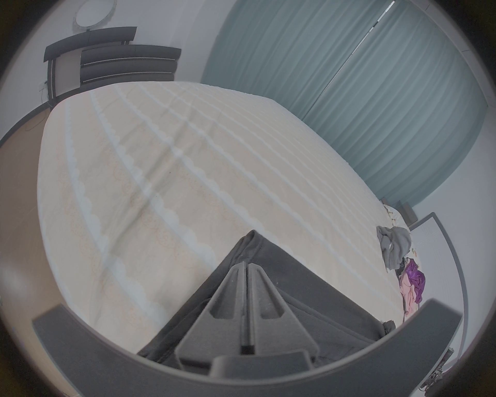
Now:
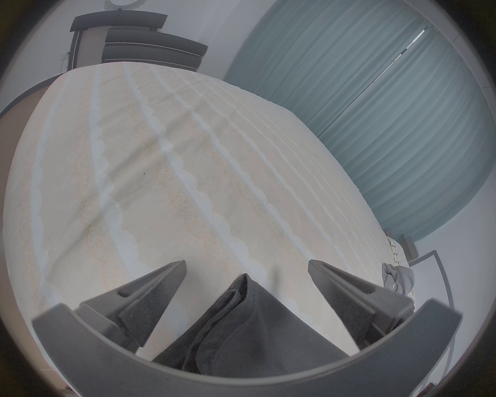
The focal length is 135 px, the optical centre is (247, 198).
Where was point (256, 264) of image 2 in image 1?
[255, 220]
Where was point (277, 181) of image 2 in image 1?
[263, 165]
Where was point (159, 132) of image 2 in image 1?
[169, 143]
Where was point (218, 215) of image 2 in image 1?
[224, 192]
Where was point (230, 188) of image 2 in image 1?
[229, 174]
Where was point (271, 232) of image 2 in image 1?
[263, 200]
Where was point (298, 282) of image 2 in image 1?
[289, 233]
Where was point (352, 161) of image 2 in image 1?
[339, 137]
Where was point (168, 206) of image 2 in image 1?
[191, 190]
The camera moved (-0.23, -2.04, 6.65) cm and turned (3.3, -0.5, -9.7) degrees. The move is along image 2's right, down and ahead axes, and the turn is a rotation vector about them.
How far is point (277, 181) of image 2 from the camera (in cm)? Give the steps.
Same point in image 1: (263, 165)
Lens distortion: small
Without the rotation = (263, 165) rotated by (-3.3, 0.5, 9.7) degrees = (269, 176)
Shift in x = 269 - 277 = -8 px, too small to triangulate
Depth ~ 22.6 cm
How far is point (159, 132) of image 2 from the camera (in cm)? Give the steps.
Same point in image 1: (169, 143)
Lens distortion: too large to triangulate
Depth ~ 14.4 cm
